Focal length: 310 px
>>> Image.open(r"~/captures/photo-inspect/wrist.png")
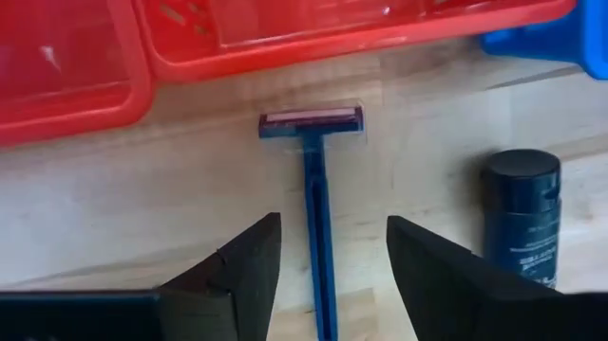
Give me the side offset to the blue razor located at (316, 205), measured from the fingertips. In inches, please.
0.2 left
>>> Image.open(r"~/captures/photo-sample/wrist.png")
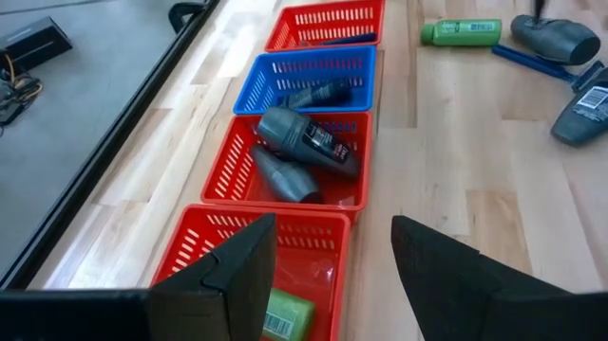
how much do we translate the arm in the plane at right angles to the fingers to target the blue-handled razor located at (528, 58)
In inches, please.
10.0 right, 2.4 up
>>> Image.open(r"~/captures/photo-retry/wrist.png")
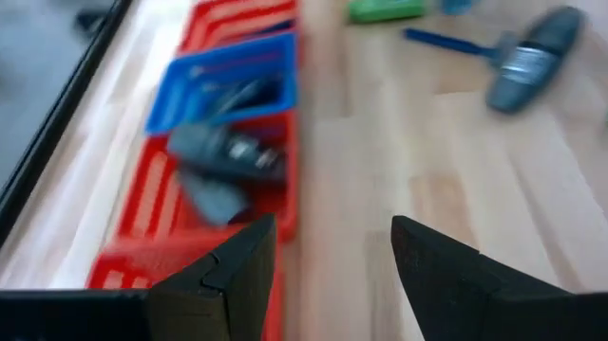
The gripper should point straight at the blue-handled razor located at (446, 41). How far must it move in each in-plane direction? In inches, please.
5.8 right, 3.1 up
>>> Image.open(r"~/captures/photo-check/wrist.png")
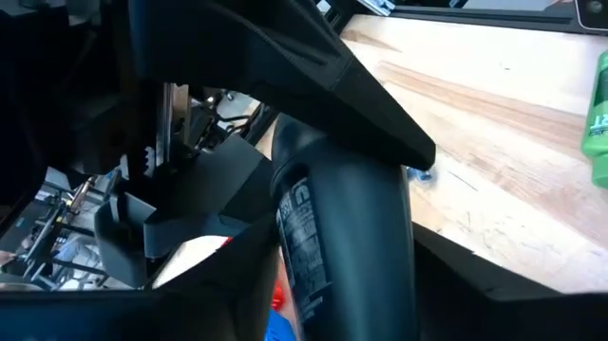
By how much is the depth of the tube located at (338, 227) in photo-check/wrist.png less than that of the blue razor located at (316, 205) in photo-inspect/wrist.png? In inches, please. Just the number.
2.7
